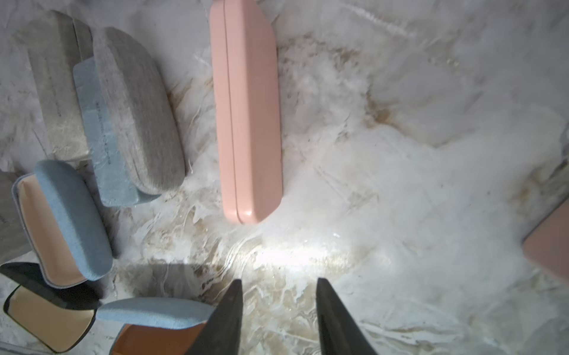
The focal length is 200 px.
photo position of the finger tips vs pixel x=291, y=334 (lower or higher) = higher
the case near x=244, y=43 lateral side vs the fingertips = left
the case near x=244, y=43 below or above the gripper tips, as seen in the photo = above
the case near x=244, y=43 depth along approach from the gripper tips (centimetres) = 10.0
